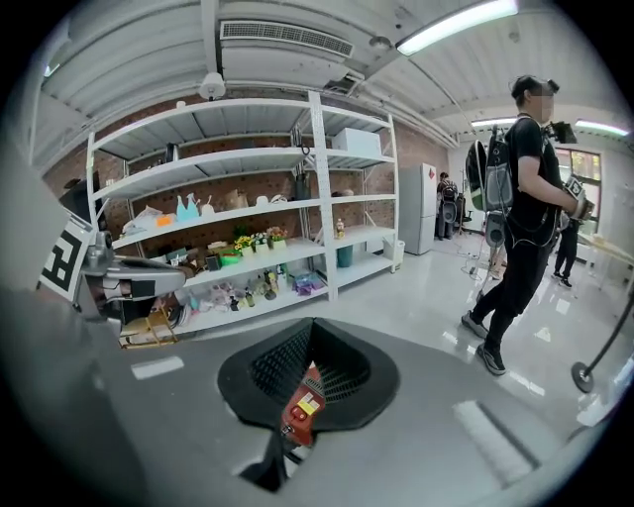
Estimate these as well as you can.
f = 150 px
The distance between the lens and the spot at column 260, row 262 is 115 centimetres.
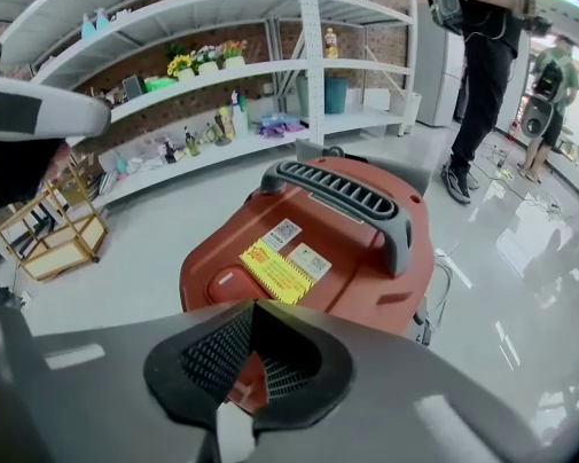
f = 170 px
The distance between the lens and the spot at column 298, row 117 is 130 centimetres.
